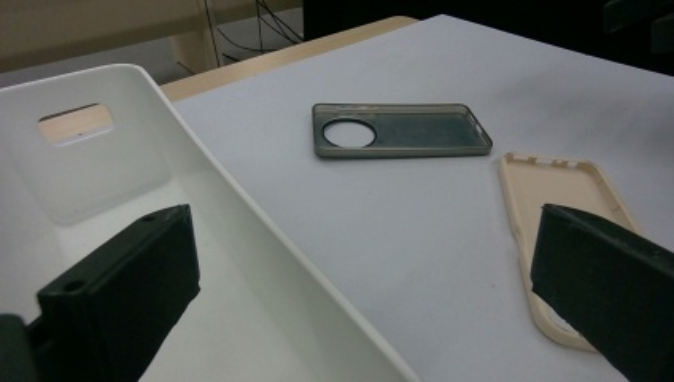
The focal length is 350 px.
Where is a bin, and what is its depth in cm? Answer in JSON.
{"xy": [120, 183], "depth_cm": 25.8}
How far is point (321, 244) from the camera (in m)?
0.242
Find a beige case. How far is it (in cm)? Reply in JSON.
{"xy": [563, 183], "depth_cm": 29.5}
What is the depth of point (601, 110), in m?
0.386
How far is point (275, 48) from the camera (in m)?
2.040
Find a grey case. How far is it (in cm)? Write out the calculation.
Position in the image: (398, 129)
Edge pixels: (313, 131), (485, 131)
Size in pixels = 485 - 313 = 172 px
True size ≈ 17.1 cm
Distance = focal length · true size / size in pixels = 350 · 17.1 / 172 = 34.8 cm
